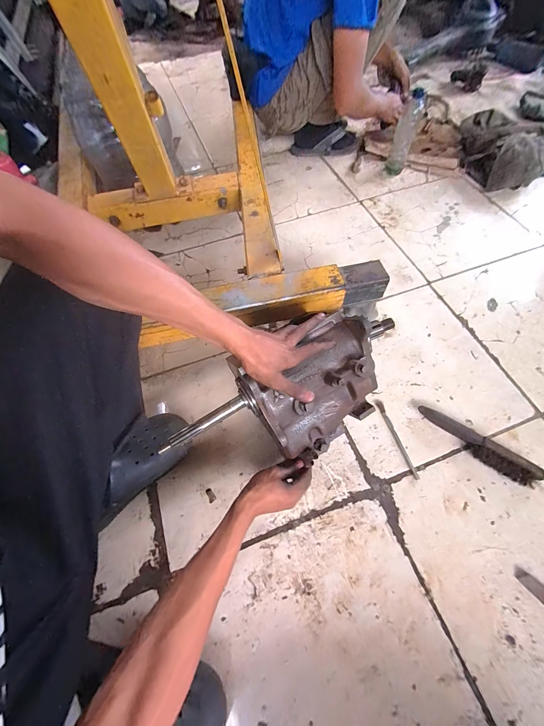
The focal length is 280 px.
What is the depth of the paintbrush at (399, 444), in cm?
59.5
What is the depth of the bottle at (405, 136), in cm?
95.1
